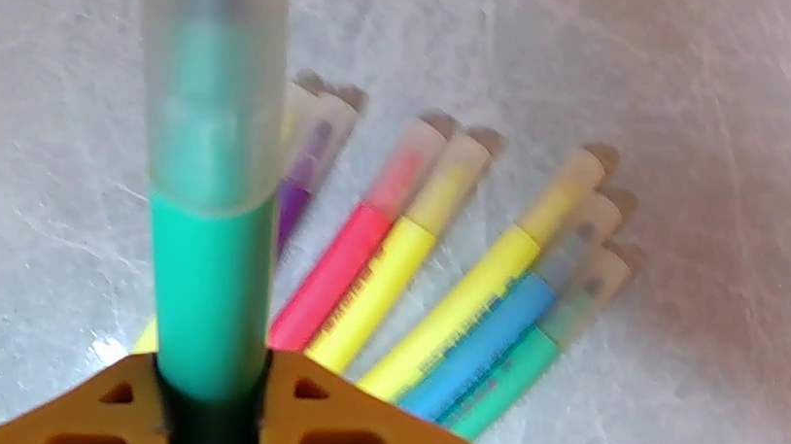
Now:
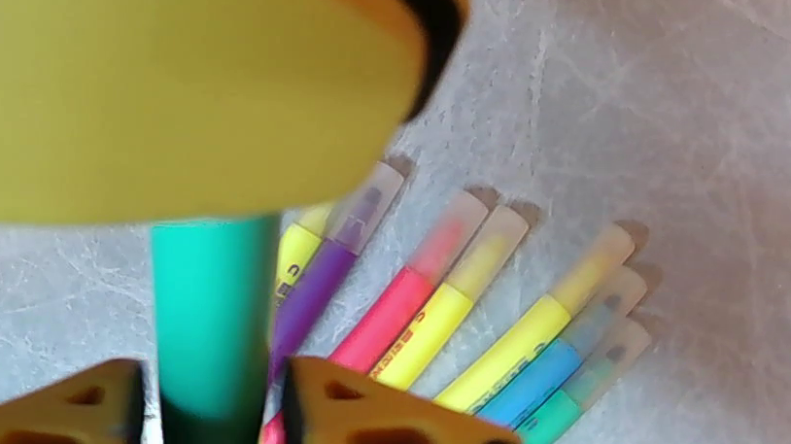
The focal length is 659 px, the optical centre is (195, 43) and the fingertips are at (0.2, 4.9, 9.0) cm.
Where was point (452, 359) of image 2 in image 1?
[418, 299]
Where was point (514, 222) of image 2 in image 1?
[474, 150]
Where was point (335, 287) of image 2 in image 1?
[291, 227]
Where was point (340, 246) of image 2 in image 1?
[293, 184]
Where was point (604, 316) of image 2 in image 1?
[577, 247]
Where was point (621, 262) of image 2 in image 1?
[592, 189]
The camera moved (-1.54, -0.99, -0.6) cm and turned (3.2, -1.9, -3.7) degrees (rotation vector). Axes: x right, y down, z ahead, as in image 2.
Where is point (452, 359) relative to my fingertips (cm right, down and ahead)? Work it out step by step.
In image 1: (418, 299)
Lens distortion: too large to triangulate
Estimated depth ≈ 20.6 cm
Right of the camera ≈ 9.5 cm
Down from the camera ≈ 11.6 cm
From the fingertips = (right, down, depth) − fingertips = (9.5, 11.6, 20.6) − (0.2, 4.9, 9.0) = (9.3, 6.7, 11.6) cm
Between the fingers? no
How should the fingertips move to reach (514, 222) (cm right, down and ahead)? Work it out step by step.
In image 1: (474, 150)
Lens distortion: too large to triangulate
Estimated depth ≈ 21.3 cm
Right of the camera ≈ 11.7 cm
Down from the camera ≈ 6.6 cm
From the fingertips = (right, down, depth) − fingertips = (11.7, 6.6, 21.3) − (0.2, 4.9, 9.0) = (11.5, 1.7, 12.3) cm
Between the fingers? no
